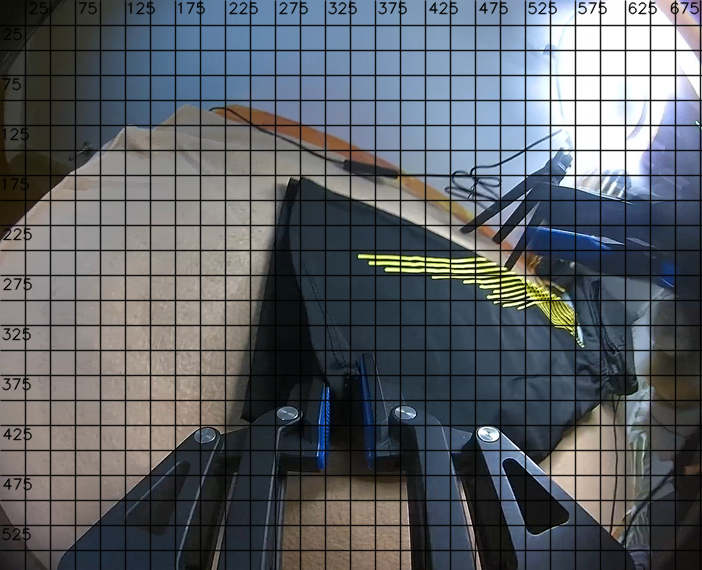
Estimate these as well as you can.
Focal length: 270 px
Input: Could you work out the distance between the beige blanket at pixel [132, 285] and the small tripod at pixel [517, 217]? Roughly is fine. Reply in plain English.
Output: The small tripod at pixel [517, 217] lies at a distance from the beige blanket at pixel [132, 285] of about 440 millimeters.
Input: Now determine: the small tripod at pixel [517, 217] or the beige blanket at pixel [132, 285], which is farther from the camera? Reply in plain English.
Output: Seen from the camera, of the small tripod at pixel [517, 217] and the beige blanket at pixel [132, 285] the further one is the small tripod.
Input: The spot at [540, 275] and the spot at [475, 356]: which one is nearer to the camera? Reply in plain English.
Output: Weighing the spot at [540, 275] against the spot at [475, 356] for camera distance, the nearer is the spot at [475, 356].
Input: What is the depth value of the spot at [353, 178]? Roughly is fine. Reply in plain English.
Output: The z-distance from the camera to the spot at [353, 178] is 288 millimeters.
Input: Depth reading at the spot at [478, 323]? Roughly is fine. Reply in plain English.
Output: The picture puts the spot at [478, 323] at a depth of 205 millimeters.
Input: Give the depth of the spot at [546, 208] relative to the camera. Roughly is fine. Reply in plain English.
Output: The depth of the spot at [546, 208] is 269 millimeters.
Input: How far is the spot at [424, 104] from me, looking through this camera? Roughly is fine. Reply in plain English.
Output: The spot at [424, 104] has a depth from the camera of 314 millimeters.
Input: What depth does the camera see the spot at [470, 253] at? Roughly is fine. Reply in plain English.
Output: The distance between the camera and the spot at [470, 253] comes out to 278 millimeters.
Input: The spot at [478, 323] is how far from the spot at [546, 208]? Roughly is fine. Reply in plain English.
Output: distance from the spot at [546, 208] to the spot at [478, 323] is roughly 210 millimeters
